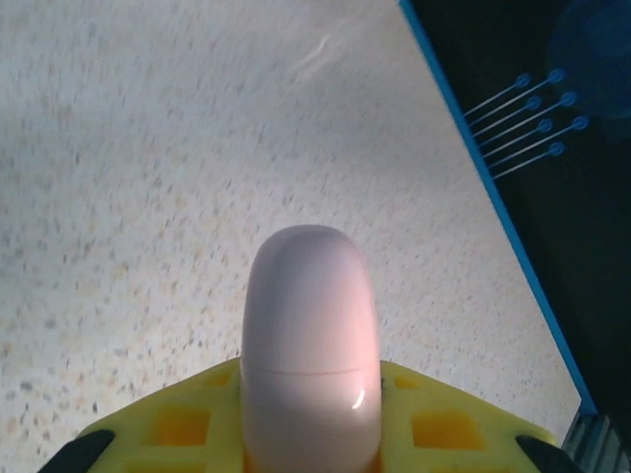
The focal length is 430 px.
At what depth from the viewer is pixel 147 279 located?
228 millimetres

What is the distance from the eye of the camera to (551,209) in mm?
622

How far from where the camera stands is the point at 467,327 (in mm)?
437

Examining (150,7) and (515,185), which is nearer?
(150,7)

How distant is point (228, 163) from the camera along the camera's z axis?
29.8cm

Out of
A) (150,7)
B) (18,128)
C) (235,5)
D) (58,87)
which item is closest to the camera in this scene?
(18,128)

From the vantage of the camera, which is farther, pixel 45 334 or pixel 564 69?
pixel 564 69

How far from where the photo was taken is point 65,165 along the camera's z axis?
219 mm

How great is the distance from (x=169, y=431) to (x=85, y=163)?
198 millimetres

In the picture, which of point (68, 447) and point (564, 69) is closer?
point (68, 447)

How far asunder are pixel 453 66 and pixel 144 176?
592mm

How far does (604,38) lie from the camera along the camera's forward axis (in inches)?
21.83

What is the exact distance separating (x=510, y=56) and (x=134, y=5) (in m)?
0.54

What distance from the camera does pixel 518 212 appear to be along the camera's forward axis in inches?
25.66

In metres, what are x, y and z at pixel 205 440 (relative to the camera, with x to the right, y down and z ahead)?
(-0.017, 0.031, 0.066)

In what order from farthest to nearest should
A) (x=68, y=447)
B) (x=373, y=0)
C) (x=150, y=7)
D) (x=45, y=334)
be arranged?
(x=373, y=0) → (x=150, y=7) → (x=45, y=334) → (x=68, y=447)

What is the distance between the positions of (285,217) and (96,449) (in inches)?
10.16

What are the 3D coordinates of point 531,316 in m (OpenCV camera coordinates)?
(0.275, 0.102, 0.556)

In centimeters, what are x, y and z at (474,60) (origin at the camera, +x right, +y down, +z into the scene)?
(24.6, -27.2, 66.4)

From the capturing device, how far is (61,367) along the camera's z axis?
0.614 feet

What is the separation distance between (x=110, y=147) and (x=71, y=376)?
0.407 feet

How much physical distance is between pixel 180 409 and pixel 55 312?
0.15 meters

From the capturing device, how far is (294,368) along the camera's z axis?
6.5cm
